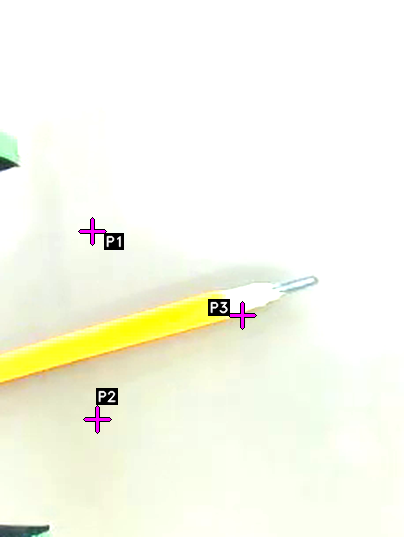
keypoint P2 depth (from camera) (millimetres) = 171
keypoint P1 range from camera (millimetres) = 184
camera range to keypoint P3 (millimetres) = 167
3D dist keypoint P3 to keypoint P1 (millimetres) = 51
